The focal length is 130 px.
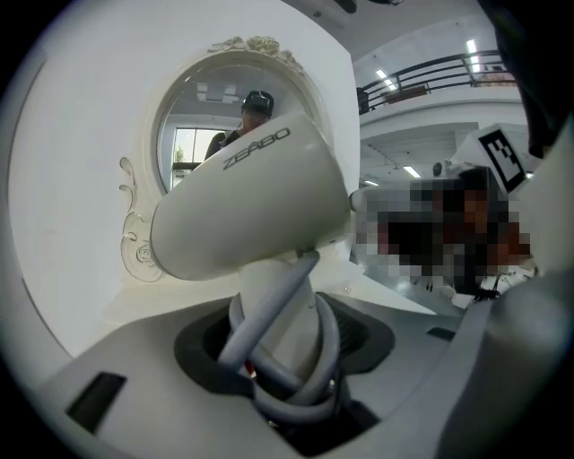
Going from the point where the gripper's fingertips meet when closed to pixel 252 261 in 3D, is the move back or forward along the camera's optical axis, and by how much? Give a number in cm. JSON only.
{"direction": "back", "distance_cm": 2.4}

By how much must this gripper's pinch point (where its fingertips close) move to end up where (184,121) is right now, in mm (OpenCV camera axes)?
(-3554, -3781, 3180)

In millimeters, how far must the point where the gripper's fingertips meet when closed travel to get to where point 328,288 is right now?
307

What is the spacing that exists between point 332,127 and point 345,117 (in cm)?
13.4

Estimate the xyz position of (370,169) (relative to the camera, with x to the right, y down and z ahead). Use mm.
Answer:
(2860, -1976, 3930)

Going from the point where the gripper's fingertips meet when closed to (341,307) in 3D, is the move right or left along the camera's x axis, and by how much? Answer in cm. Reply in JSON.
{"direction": "right", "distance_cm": 2.8}

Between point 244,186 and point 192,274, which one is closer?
point 244,186

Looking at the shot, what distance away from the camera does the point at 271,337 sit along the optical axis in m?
0.066

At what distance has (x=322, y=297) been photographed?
95 millimetres

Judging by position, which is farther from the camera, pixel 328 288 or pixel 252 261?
pixel 328 288

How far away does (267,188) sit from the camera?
6.3 cm

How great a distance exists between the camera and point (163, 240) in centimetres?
8.3

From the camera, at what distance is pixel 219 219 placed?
7.1cm

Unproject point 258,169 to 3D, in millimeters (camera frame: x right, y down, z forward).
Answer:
(-14, -29, 63)

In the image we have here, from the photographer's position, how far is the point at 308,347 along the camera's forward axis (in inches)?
2.58

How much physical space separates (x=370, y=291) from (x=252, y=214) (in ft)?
1.778

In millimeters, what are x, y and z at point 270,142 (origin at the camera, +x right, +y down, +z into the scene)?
(-8, -44, 62)

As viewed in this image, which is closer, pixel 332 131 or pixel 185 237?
pixel 185 237

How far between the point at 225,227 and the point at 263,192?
0.097 ft

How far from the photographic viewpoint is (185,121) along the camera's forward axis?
3304 mm

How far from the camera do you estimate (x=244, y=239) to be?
0.075 meters

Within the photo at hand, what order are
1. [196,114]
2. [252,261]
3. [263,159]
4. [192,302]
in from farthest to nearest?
1. [196,114]
2. [192,302]
3. [252,261]
4. [263,159]

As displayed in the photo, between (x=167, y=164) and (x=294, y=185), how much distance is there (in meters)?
5.935

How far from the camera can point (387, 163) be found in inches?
131.14

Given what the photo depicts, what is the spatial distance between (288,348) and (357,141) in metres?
0.720

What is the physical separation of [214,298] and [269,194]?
0.309 m

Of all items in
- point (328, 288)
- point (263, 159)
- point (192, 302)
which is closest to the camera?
point (263, 159)
